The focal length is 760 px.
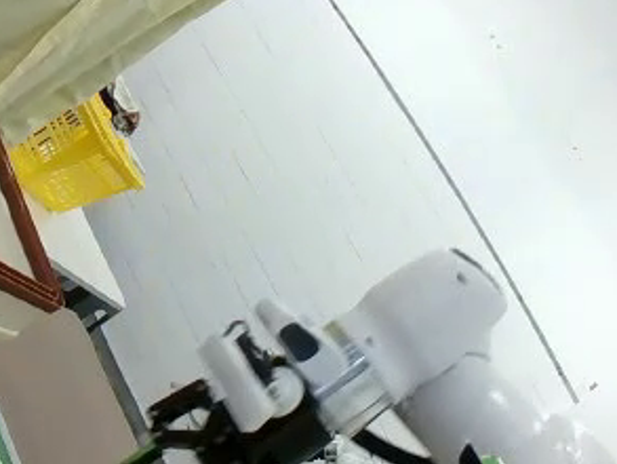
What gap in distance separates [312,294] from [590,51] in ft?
7.74

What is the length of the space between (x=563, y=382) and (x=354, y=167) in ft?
5.99

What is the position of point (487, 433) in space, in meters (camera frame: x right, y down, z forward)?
(0.155, 0.167, 0.622)

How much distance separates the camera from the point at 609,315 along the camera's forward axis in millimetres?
4389

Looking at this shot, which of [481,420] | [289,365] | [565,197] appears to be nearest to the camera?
[289,365]

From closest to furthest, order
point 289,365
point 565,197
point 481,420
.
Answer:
point 289,365, point 481,420, point 565,197

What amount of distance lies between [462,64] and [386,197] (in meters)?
0.99

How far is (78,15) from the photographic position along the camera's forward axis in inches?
33.27

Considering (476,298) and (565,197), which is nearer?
(476,298)

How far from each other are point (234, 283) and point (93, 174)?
3.40m

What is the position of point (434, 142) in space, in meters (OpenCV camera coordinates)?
(0.789, -0.558, 4.692)

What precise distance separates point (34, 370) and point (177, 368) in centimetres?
390.4

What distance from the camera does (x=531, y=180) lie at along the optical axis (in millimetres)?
4572

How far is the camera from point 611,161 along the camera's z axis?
450.0 centimetres

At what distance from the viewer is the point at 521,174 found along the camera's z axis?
4.58 metres

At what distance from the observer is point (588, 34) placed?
460.5 cm

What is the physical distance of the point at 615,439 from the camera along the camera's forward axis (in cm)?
429.2

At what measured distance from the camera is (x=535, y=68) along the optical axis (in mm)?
4649

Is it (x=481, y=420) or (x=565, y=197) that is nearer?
(x=481, y=420)

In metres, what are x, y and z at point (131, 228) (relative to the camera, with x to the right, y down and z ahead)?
(-1.154, -0.028, 4.911)

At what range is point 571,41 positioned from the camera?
462.6cm

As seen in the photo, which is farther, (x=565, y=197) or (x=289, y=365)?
(x=565, y=197)

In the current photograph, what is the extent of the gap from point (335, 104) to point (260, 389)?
439.7 cm
